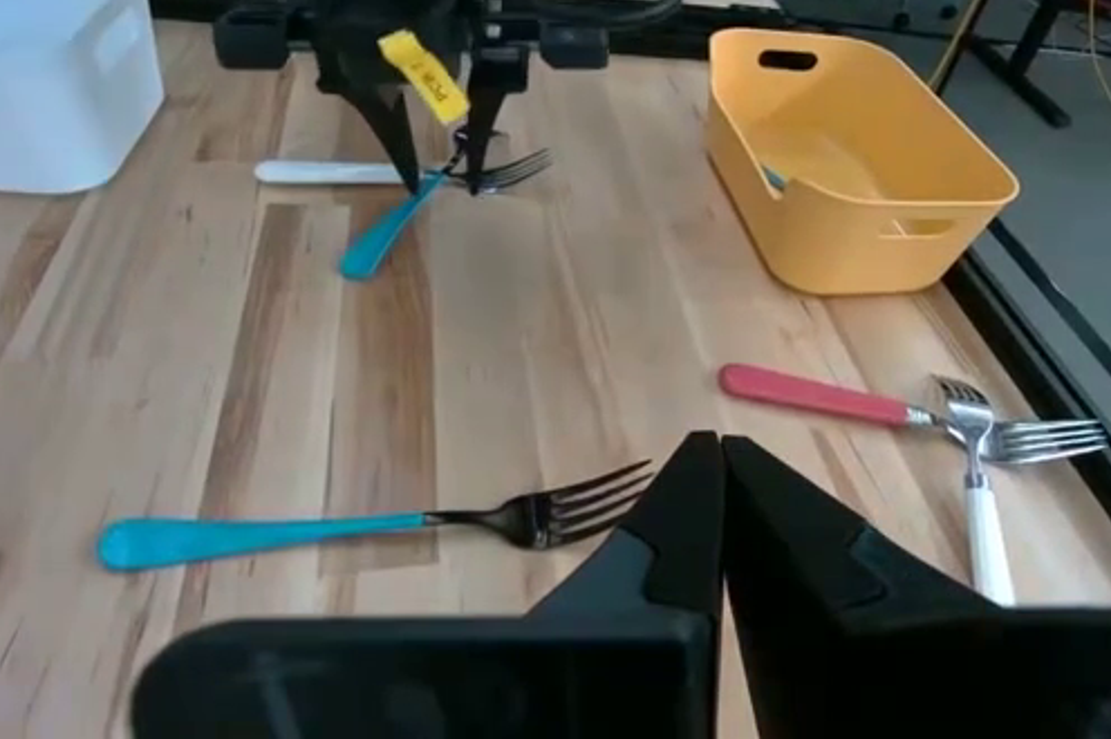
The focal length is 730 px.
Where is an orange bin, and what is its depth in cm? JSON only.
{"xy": [885, 155], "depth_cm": 52.6}
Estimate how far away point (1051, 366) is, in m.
0.410
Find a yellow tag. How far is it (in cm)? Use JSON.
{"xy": [404, 52], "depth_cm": 28.9}
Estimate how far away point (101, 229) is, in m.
0.367
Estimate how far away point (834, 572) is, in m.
0.065
